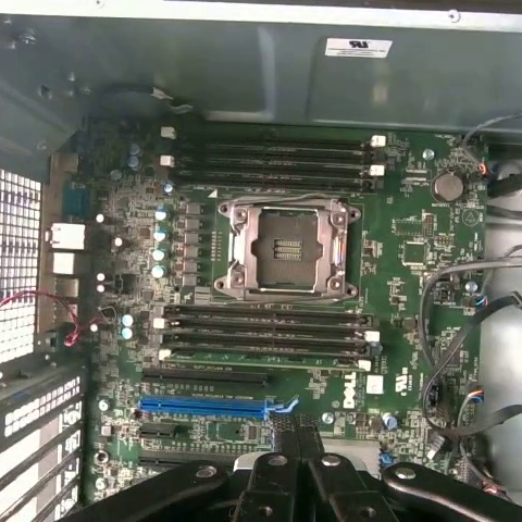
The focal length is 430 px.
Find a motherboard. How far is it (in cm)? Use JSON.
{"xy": [264, 258], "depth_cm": 31.3}
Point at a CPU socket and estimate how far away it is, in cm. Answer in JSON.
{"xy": [288, 241], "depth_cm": 31.3}
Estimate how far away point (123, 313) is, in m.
0.32
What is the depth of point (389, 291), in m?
0.31
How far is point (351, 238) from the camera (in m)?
0.31
